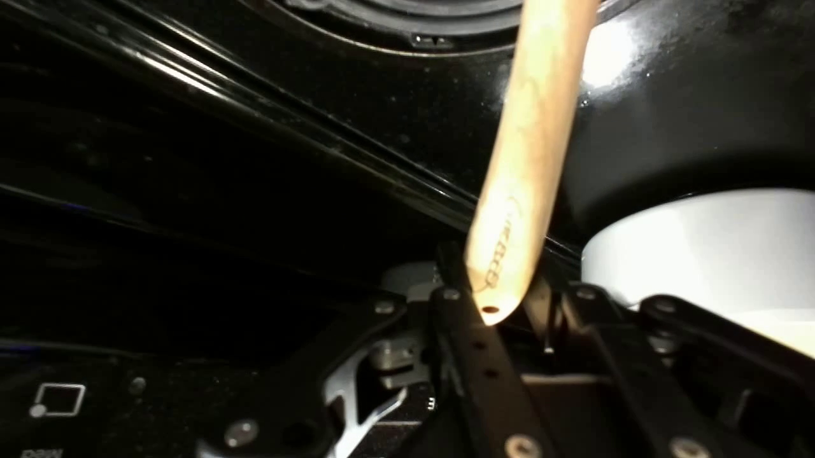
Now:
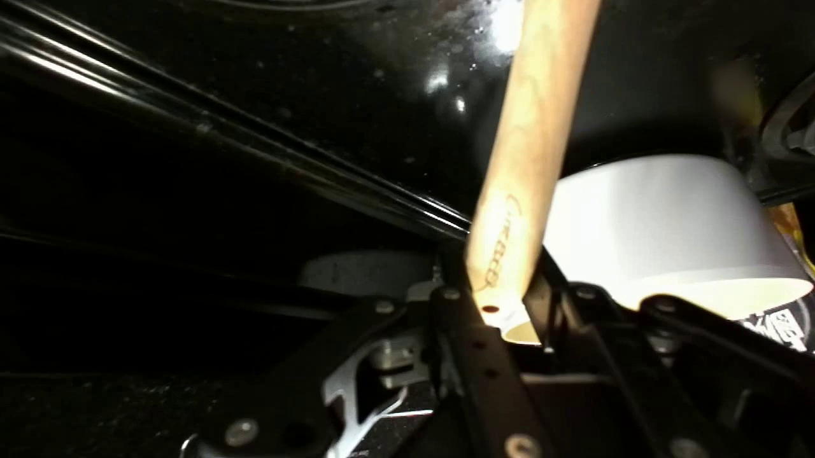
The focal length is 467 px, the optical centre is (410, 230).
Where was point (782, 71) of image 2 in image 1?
out of view
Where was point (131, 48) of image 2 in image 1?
[289, 84]
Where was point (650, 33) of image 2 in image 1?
[765, 76]
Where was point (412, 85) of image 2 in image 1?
hidden
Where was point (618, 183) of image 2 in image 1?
[714, 214]
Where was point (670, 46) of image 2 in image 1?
[785, 88]
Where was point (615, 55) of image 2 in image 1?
[726, 95]
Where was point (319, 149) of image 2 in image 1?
[426, 170]
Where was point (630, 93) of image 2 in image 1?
[736, 129]
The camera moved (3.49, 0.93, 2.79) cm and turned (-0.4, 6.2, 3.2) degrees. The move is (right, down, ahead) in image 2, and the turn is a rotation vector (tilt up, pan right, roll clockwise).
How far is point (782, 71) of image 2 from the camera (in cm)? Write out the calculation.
Match in image 1: out of view, so can't triangulate
Estimated depth ≈ 30.3 cm
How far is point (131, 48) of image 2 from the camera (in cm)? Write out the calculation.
Match in image 1: (289, 84)
Lens distortion: small
With the camera's turn undone = (289, 84) rotated by (0.4, -6.2, -3.2) degrees = (224, 84)
Shift in x = 224 - 131 = 93 px
Pixels from centre = 224 - 410 = -186 px
Depth = (focal length · move right - pixels from centre · move ahead) / shift = (467 · 3.49 - (-186) · 2.79) / 93 = (1629.83 - (-518.94)) / 93 = 2148.77 / 93 = 23.1 cm
